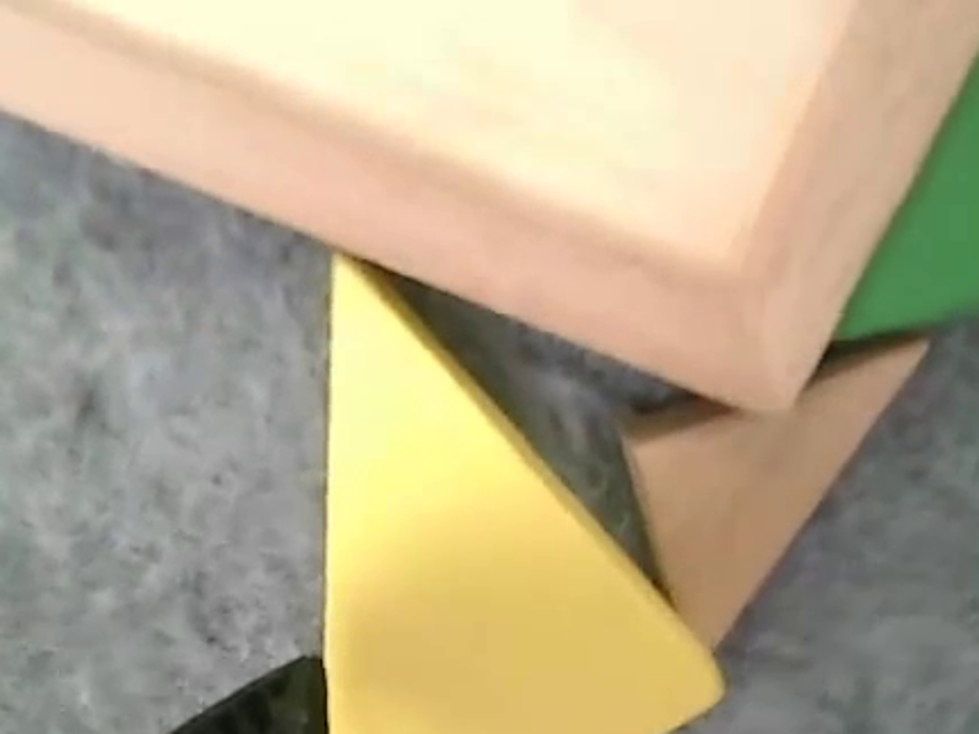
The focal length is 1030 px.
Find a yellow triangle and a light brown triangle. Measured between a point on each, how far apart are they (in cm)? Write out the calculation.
Yellow triangle: pixel (505, 657), depth: about 13.2 cm
Light brown triangle: pixel (732, 480), depth: about 12.5 cm
Offset in the image plane: about 3.5 cm
Depth offset = 13.2 - 12.5 = 0.7 cm
Total distance = sqrt(offset in the image plane^2 + depth offset^2) = sqrt(3.5^2 + 0.7^2) = 3.6 cm
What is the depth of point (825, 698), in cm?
14.4
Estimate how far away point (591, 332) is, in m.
0.113
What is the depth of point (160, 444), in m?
0.131
